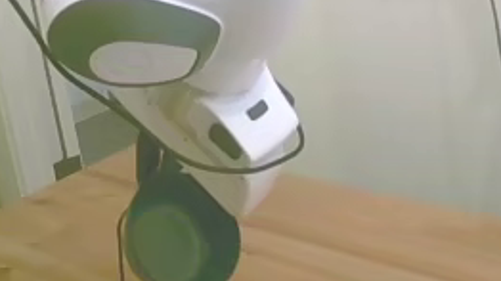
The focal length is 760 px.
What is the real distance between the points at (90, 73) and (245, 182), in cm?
17.1
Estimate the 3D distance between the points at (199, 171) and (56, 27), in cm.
22.0
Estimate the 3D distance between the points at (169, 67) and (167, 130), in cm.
16.1
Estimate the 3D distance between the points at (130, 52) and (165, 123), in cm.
17.6
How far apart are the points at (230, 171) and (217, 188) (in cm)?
2.8
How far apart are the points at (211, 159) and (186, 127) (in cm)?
3.4
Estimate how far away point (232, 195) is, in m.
0.627
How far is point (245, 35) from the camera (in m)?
0.511
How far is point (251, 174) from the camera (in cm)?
58.9
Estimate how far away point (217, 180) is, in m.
0.632
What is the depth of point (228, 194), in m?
0.630
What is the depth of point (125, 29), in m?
0.462
